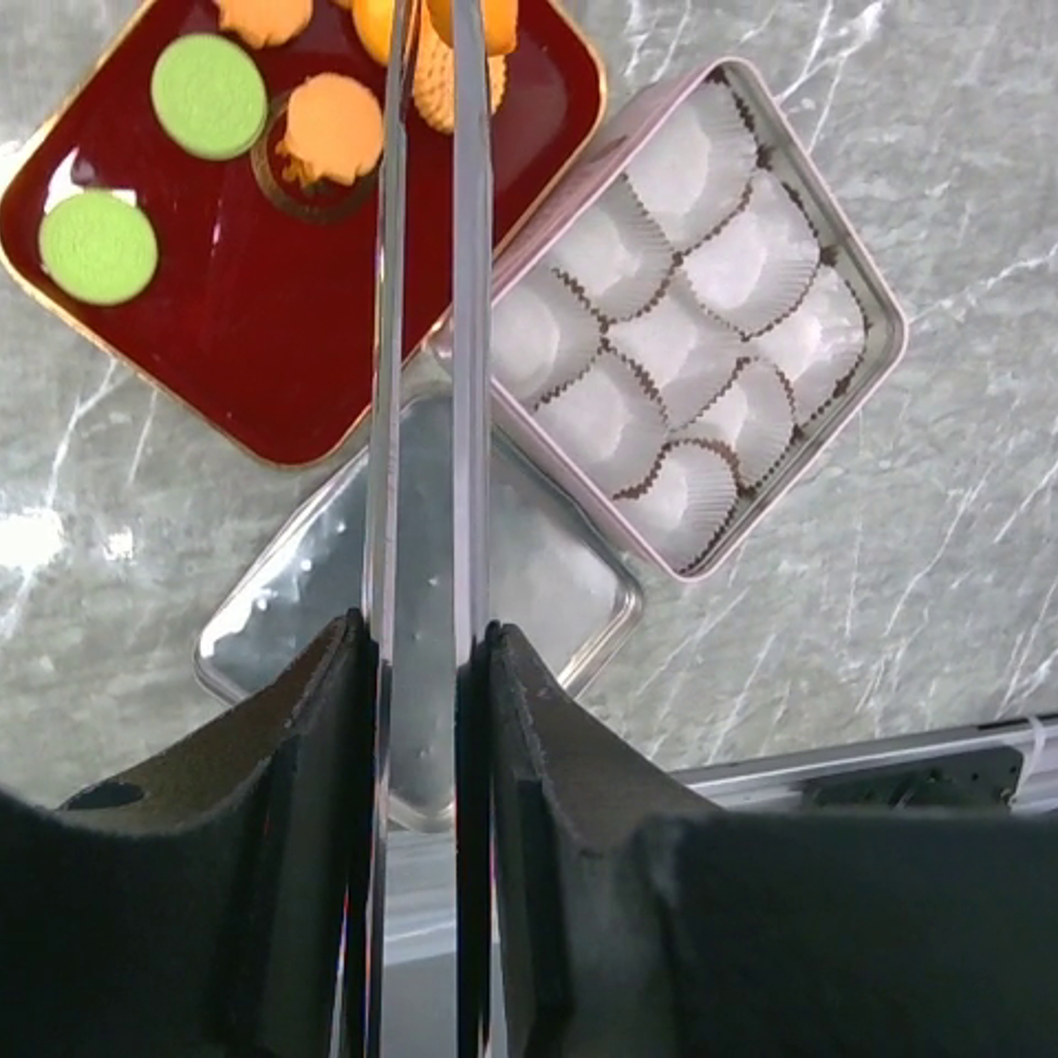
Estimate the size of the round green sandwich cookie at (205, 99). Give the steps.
True span ~ 4.5 cm
Edges: (169, 136), (247, 58)
Span in the image = sqrt((247 - 169)**2 + (136 - 58)**2) = 110 px
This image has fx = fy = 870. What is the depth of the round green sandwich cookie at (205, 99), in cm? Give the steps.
Depth = focal length * true span / span in the image = 870 * 4.5 / 110 = 35.6 cm
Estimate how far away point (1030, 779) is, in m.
0.662
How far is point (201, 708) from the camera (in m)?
0.423
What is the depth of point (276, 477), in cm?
40.6
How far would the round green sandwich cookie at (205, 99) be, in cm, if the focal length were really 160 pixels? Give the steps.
Depth = focal length * true span / span in the image = 160 * 4.5 / 110 = 6.5 cm
